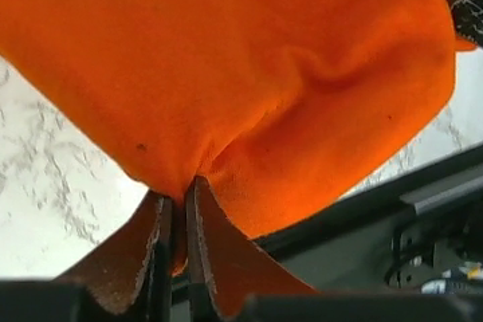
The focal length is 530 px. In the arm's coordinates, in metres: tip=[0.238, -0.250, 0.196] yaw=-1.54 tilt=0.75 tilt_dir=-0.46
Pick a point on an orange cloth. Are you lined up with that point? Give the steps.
Orange cloth: pixel (232, 35)
Spot straight below the gripper: (178, 189)
Gap right in the image: about 0.034 m
Gap up in the image: about 0.040 m
Image right, in the arm's axes = (cos(yaw), sin(yaw)) = (cos(-1.54), sin(-1.54)) = (0.031, -1.000)
Image up, in the arm's axes = (-sin(yaw), cos(yaw)) = (1.000, 0.031)
Move = gap right * image right + gap up * image up = 0.034 * (0.031, -1.000) + 0.040 * (1.000, 0.031) = (0.041, -0.033) m
New position = tip + move = (0.238, -0.250) + (0.041, -0.033) = (0.279, -0.283) m
Length of the move = sqrt(0.041^2 + (-0.033)^2) = 0.053 m
Lined up (within 0.02 m)? 0.053 >= 0.02, so no
